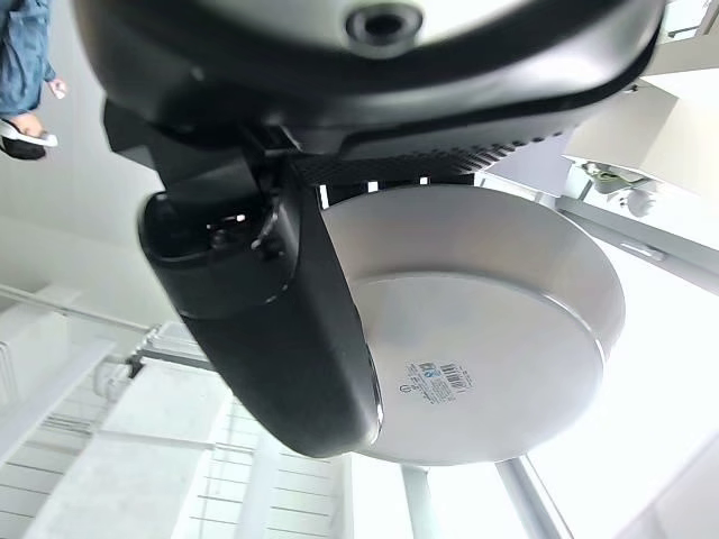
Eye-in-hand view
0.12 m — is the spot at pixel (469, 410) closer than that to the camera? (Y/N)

N

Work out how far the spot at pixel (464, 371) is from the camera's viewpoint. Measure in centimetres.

Estimated at 13.2 cm.

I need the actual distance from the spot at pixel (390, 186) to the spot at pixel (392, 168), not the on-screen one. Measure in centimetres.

About 3.4 cm.

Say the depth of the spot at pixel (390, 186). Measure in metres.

Approximately 0.114 m.

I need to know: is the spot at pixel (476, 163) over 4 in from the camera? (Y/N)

N

